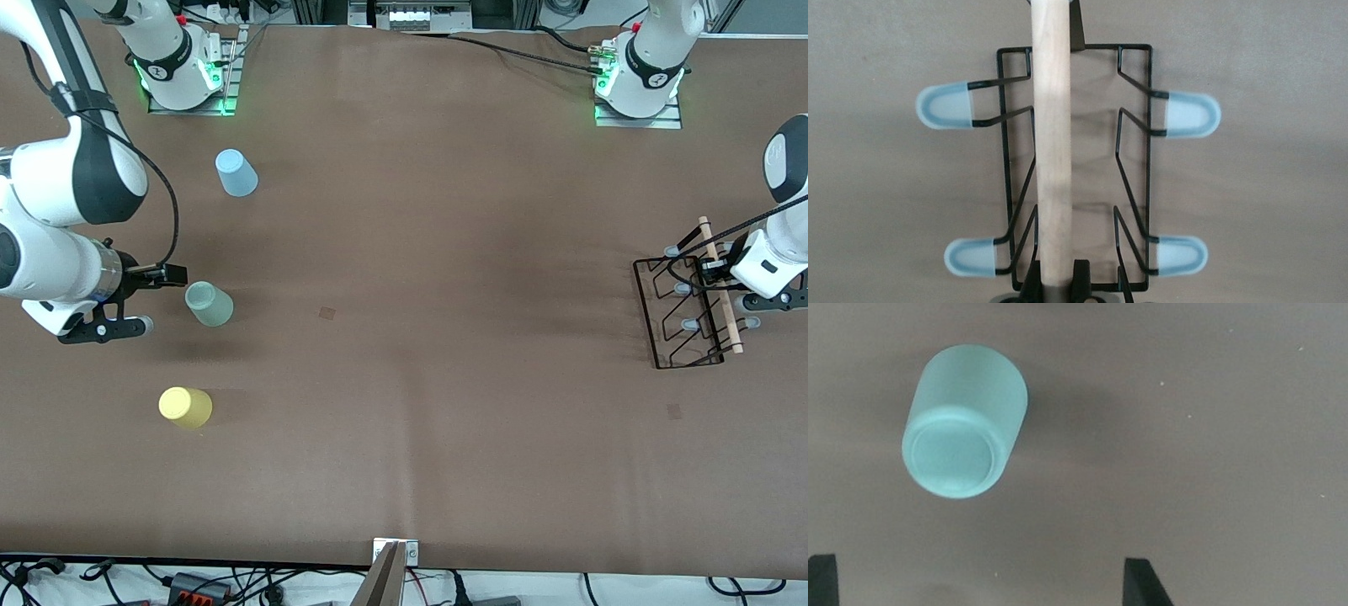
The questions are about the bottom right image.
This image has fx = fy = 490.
Distance from the end of the fingers to the mint cup at pixel (966, 418), please.
100 millimeters
